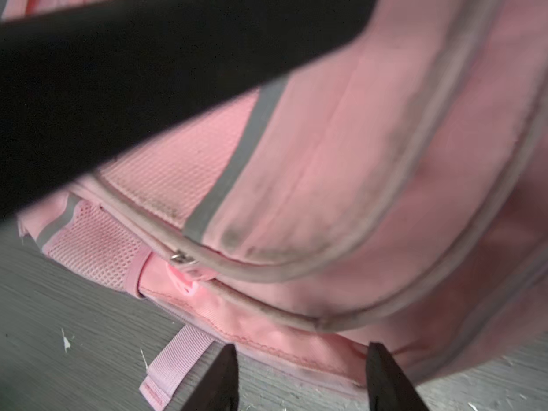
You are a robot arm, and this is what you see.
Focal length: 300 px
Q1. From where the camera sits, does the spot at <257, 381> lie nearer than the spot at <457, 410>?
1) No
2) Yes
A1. 1) No

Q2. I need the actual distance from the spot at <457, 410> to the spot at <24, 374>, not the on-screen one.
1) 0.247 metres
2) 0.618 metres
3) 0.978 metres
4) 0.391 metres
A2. 4) 0.391 metres

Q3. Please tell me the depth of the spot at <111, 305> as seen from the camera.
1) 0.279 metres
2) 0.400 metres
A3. 1) 0.279 metres

